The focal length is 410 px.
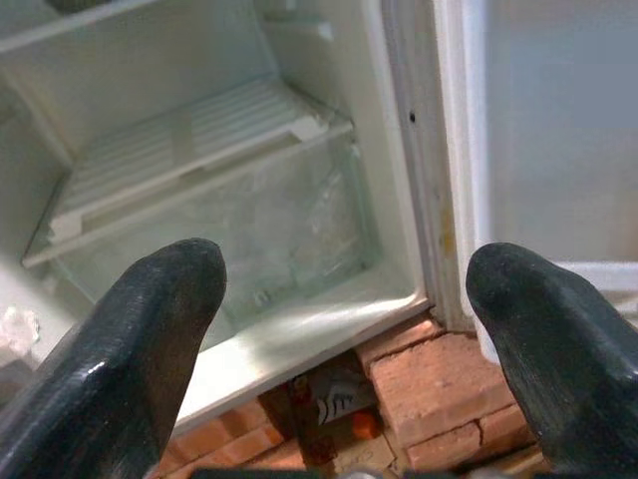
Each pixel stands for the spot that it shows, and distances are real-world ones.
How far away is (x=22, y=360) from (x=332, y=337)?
0.327m

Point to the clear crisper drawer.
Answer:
(248, 229)

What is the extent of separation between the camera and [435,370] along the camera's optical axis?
50.3 centimetres

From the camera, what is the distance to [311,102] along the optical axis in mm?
493

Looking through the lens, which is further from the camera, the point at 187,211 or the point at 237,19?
the point at 237,19

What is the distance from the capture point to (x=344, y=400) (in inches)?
27.98

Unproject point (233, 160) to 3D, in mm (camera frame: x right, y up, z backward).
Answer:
(-94, 83, -437)

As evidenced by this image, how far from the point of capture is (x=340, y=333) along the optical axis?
0.524 meters

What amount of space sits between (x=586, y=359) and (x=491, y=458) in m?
0.590

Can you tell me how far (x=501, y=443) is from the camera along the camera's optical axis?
0.534m

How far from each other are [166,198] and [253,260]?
0.451 ft

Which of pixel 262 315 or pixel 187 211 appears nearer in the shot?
pixel 187 211

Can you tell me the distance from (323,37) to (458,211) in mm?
243

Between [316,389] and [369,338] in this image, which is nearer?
[369,338]

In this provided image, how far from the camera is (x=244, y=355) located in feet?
1.754

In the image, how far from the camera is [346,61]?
0.404 metres

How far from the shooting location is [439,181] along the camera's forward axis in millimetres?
359

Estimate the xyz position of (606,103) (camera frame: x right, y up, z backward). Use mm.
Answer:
(178, 83, -249)
